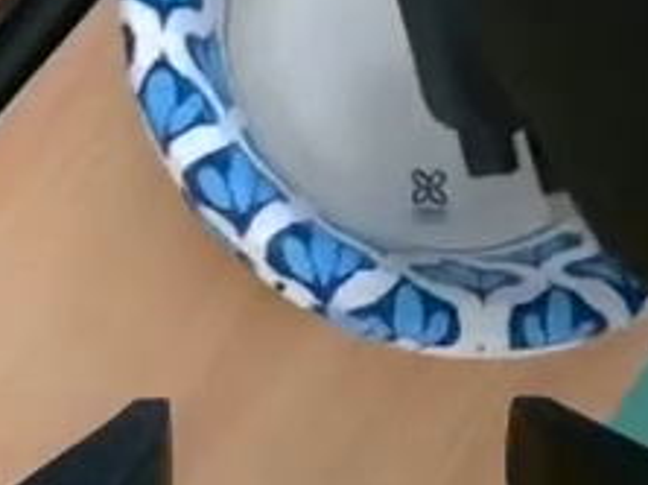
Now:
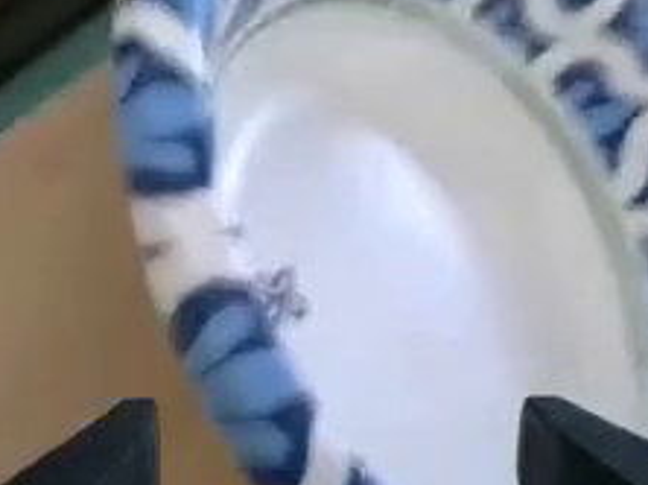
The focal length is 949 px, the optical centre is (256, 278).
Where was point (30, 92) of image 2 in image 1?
out of view
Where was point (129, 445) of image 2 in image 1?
on the gripper
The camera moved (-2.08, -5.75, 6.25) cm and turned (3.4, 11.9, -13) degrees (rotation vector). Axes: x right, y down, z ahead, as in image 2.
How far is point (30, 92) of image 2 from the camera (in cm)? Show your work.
In image 1: out of view, so can't triangulate
Depth ≈ 24.6 cm
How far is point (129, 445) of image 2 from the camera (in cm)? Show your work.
In image 1: it moves with the camera, so can't triangulate
Depth ≈ 9.1 cm
